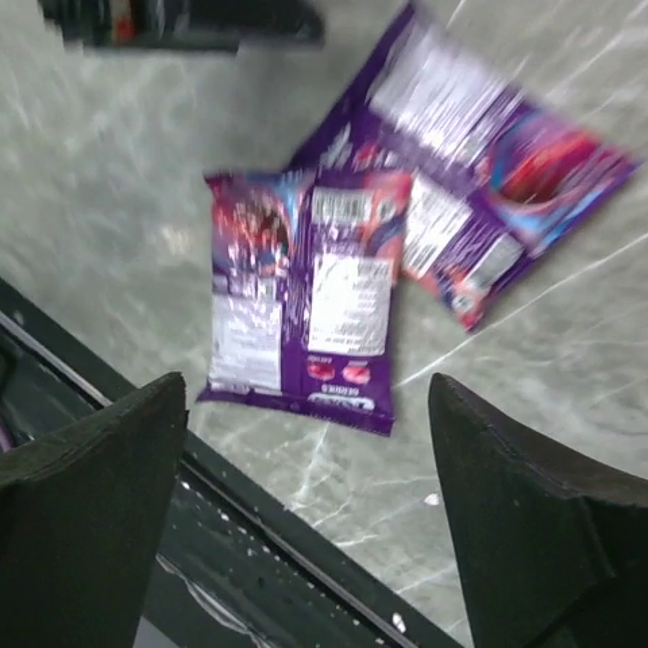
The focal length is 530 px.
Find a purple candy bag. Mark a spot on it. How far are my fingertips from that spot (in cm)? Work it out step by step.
Where the fingertips would meet: at (305, 387), depth ≈ 14.9 cm
Purple candy bag: at (508, 176), depth ≈ 30.4 cm
Ahead = object depth - fingertip depth = 30.4 - 14.9 = 15.5 cm
Right of the fingertips ≈ 11.1 cm
Down from the fingertips ≈ -10.2 cm
Total distance = √(ahead² + right² + down²) = √(15.5² + 11.1² + (-10.2)²) = 21.6 cm
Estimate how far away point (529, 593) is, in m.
0.074
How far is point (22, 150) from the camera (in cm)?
41.4
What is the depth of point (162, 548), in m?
0.412
